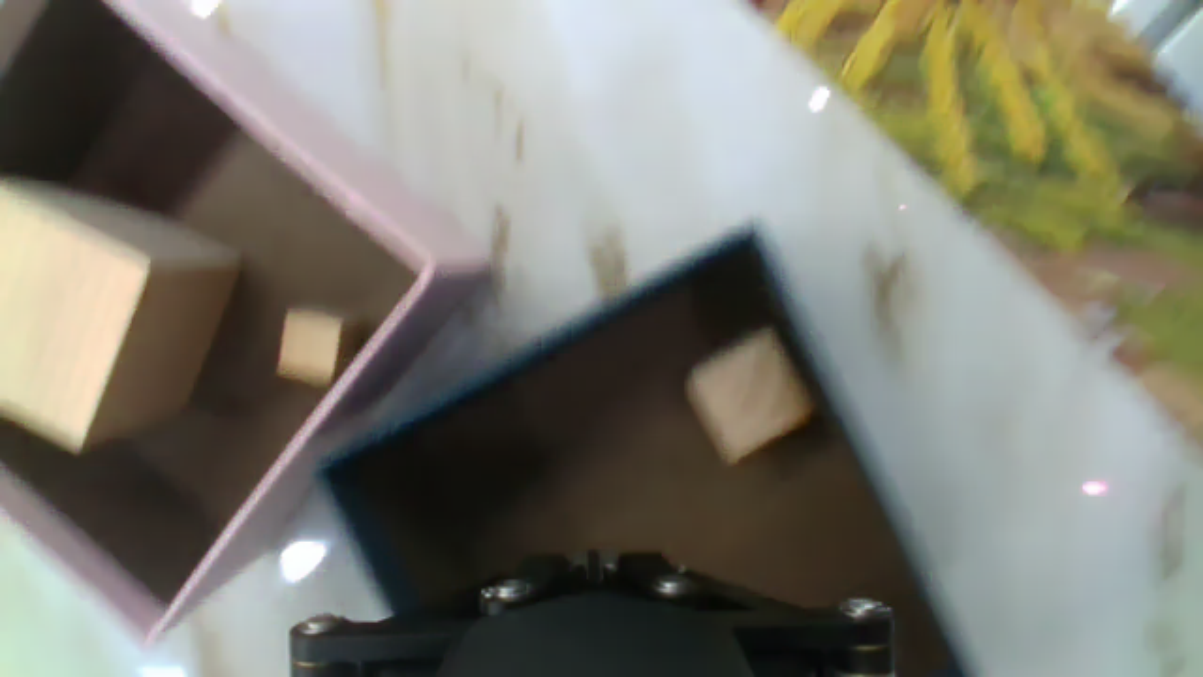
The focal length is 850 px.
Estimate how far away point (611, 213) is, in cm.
30.4
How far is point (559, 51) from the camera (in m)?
0.299
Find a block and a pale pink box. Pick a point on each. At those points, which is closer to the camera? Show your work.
Block: at (749, 397), depth ≈ 28.1 cm
Pale pink box: at (153, 119), depth ≈ 31.0 cm
Depths: 28.1 < 31.0
Answer: block
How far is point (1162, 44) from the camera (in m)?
0.285
